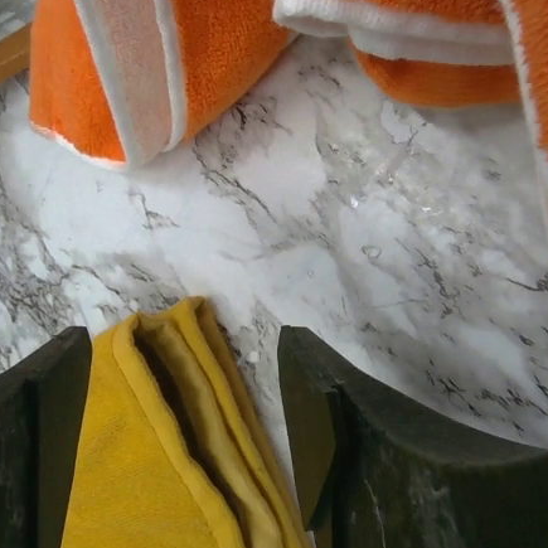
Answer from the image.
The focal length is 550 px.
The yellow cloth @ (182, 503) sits 4.2 inches from the gripper's fingertips.
